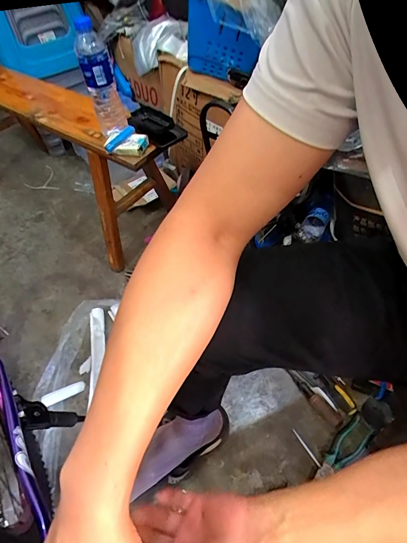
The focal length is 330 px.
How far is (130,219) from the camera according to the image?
117.4cm

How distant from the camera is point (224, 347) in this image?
1.154 ft

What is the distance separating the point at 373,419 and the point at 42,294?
94.8 centimetres

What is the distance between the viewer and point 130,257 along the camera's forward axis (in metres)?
1.104

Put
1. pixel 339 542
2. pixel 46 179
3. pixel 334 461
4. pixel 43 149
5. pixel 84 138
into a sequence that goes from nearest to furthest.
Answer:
pixel 339 542 → pixel 334 461 → pixel 84 138 → pixel 46 179 → pixel 43 149

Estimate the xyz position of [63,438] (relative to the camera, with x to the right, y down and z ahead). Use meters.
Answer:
(-0.327, 0.392, 0.780)

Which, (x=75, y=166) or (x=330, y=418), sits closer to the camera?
(x=330, y=418)

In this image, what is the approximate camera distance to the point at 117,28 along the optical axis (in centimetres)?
129.9

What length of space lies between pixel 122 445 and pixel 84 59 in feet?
2.390

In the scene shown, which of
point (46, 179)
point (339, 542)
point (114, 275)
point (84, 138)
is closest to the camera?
point (339, 542)

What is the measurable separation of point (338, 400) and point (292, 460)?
0.167 m

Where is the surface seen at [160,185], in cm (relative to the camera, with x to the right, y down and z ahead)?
(-14.9, -29.8, 114.9)

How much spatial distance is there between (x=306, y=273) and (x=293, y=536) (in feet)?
0.814

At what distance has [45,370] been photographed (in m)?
0.831

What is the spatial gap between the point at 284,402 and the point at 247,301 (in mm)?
535

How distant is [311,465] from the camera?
69.6cm

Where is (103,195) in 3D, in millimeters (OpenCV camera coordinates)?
(-259, -196, 863)

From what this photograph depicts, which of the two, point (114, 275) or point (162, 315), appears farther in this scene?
point (114, 275)

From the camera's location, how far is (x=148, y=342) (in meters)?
0.266

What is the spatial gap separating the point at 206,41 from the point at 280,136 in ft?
2.546

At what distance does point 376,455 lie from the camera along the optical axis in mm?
314

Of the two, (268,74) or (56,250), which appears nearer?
(268,74)

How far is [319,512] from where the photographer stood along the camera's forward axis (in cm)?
29.4
